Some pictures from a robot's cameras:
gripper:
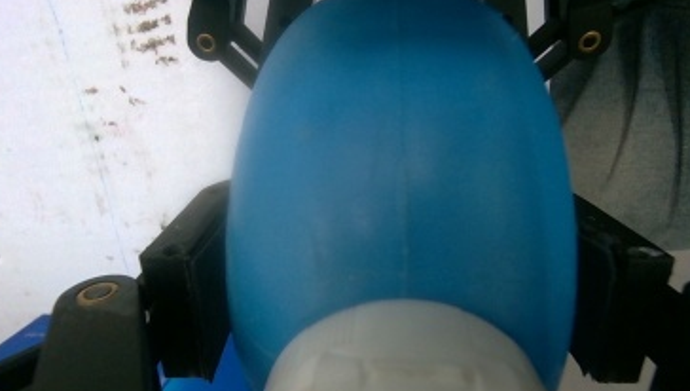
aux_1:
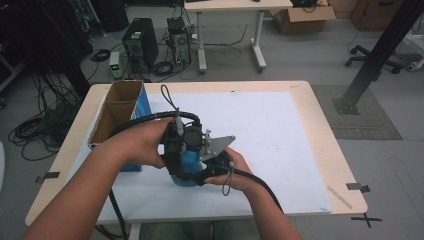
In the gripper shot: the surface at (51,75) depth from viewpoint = 10 inches.
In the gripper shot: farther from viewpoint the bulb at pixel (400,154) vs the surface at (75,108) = The surface at (75,108).
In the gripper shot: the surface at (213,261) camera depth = 3 inches.
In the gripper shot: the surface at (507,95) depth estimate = 3 inches.
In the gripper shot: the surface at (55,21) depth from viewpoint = 10 inches.
